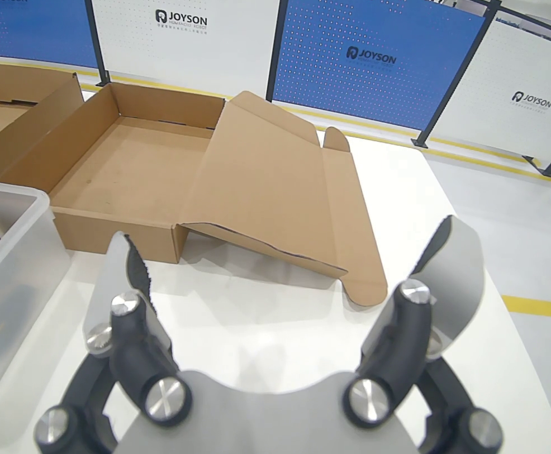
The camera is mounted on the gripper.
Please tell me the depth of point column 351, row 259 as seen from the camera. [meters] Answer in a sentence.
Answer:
I'd estimate 0.36 m.
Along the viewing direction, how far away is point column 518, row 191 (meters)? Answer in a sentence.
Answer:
I'd say 2.11 m.
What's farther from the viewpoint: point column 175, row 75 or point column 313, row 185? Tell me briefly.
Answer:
Point column 175, row 75.
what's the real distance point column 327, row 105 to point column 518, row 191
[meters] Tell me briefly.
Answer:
Straight line: 1.73 m.
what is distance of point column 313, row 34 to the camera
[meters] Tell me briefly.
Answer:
Close to 1.94 m.
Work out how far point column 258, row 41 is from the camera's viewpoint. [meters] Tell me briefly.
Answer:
Somewhere near 2.00 m.
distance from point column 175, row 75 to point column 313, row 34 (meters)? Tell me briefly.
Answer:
Around 1.19 m.
